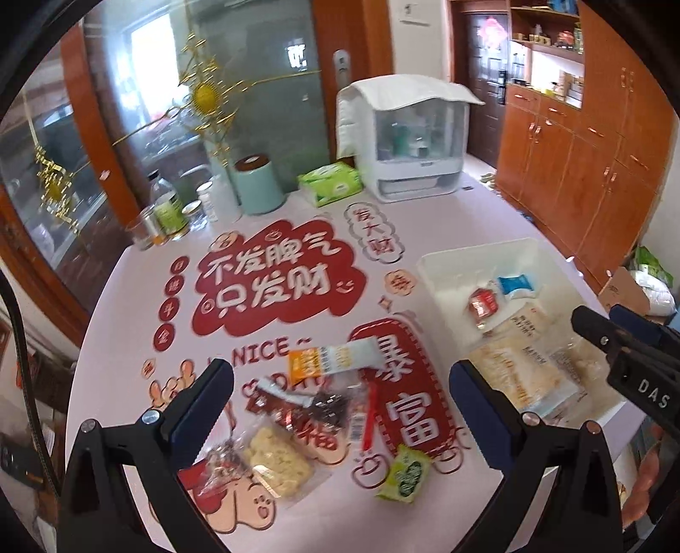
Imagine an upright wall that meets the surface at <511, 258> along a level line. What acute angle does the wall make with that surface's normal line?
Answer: 83 deg
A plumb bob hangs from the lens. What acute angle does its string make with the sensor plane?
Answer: 46 deg
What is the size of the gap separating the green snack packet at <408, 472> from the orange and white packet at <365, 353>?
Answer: 0.10 m
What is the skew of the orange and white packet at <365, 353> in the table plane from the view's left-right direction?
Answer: 9 deg
